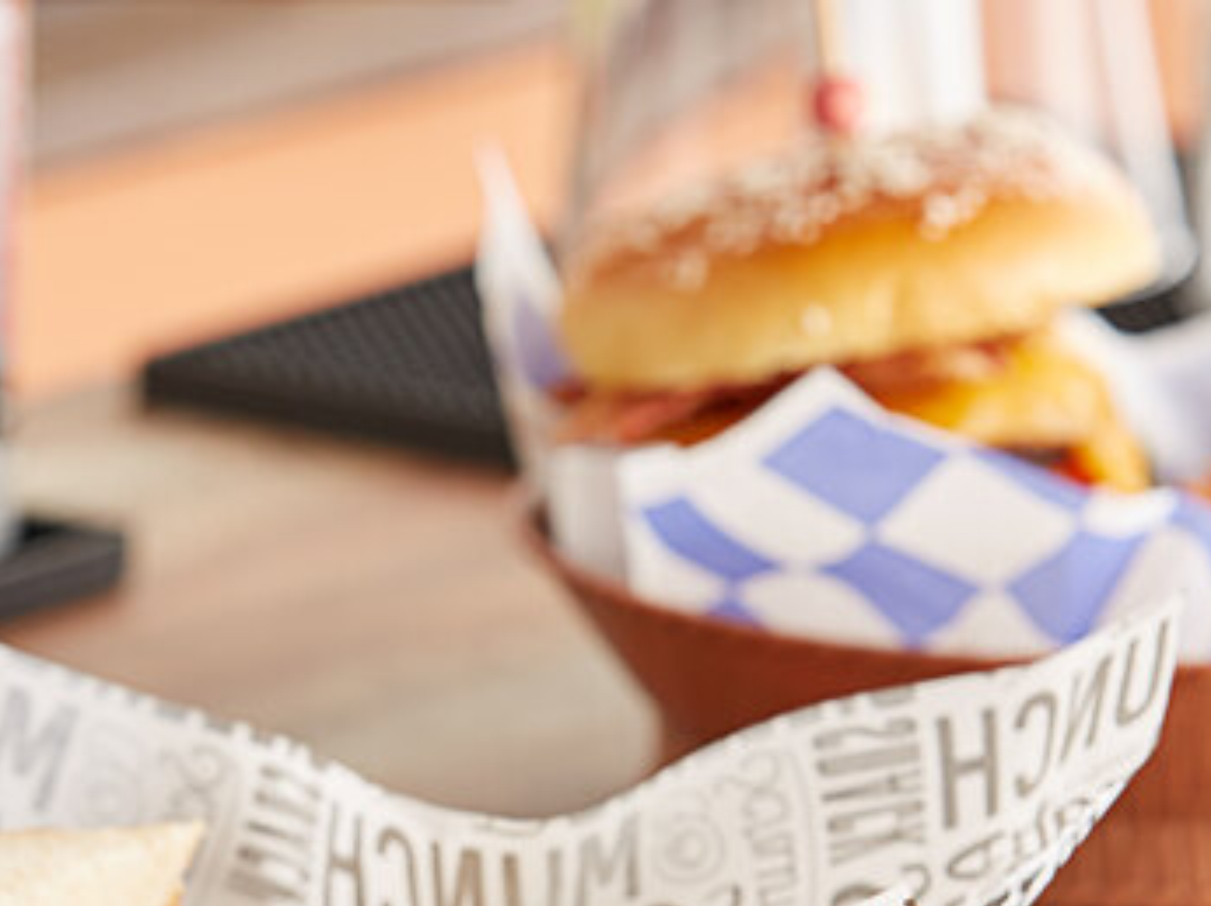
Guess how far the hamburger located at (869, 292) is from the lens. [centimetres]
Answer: 110.3 centimetres from the camera.
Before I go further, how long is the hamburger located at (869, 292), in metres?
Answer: Probably 0.107 metres.
